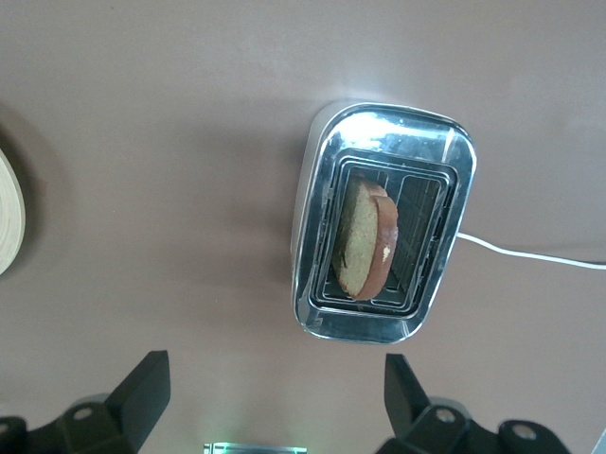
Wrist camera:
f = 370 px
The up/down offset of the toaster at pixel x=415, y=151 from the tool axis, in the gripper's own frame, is 10.9 cm up.
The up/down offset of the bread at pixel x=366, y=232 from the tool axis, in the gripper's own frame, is 3.7 cm up.
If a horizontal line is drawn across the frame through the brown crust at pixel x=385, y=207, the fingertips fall below it.
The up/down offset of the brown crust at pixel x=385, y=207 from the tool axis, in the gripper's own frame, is 6.0 cm up.
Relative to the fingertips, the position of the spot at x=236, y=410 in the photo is lower.
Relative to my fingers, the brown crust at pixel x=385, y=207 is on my right.
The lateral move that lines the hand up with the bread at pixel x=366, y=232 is 6.7 cm to the right.
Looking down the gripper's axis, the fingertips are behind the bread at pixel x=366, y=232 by 16.9 cm.
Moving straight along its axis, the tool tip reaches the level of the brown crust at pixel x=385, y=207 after 15.4 cm.
